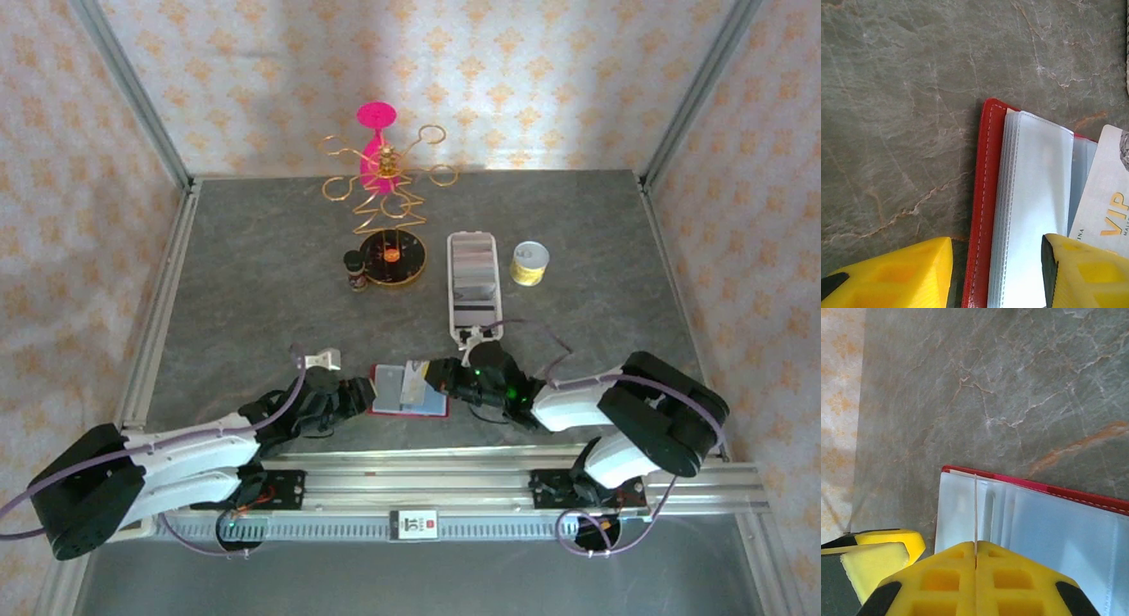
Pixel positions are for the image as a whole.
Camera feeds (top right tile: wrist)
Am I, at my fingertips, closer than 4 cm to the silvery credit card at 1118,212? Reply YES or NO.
NO
